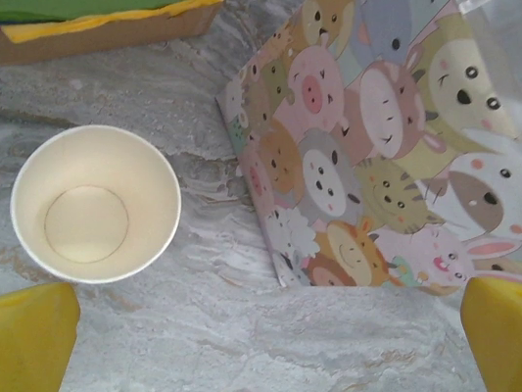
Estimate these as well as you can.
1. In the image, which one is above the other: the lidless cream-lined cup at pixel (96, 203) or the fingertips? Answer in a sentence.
In the image, the lidless cream-lined cup at pixel (96, 203) is above the fingertips.
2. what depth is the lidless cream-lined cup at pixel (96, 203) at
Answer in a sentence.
The lidless cream-lined cup at pixel (96, 203) sits 307 mm from the camera.
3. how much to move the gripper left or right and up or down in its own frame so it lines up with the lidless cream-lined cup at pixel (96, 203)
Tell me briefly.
Move 137 mm left and 94 mm down.
